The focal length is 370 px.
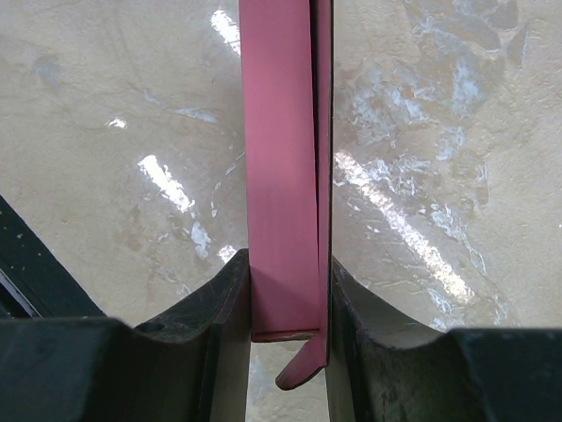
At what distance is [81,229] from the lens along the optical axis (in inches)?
8.57

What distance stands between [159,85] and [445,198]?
0.570 ft

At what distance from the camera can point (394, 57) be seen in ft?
0.672

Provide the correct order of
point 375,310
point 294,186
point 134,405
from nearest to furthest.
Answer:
point 134,405, point 375,310, point 294,186

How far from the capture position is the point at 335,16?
20.7 cm

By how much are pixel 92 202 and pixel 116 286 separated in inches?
1.99

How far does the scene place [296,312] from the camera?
0.123 metres

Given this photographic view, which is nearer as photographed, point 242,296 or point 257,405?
point 242,296

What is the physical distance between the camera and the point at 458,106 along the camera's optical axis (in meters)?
0.203

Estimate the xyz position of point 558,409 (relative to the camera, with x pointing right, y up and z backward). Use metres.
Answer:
(0.022, -0.016, -0.028)

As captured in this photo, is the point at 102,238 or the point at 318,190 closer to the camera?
the point at 318,190

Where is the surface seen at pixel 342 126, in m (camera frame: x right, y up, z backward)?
(0.035, 0.047, -0.207)

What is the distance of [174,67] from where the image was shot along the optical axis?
0.213 metres

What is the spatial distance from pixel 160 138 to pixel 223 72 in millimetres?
52

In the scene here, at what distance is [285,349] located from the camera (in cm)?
21.1

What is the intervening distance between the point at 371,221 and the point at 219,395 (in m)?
0.156

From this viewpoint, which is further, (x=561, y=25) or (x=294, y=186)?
(x=561, y=25)

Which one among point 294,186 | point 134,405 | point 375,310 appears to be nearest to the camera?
point 134,405

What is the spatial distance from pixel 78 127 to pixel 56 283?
0.094 metres

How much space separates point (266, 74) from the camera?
0.119 metres

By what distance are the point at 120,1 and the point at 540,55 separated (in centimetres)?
23.9

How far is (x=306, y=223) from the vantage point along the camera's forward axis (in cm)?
12.2

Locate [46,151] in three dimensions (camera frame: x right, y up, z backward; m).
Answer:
(-0.137, 0.035, -0.218)
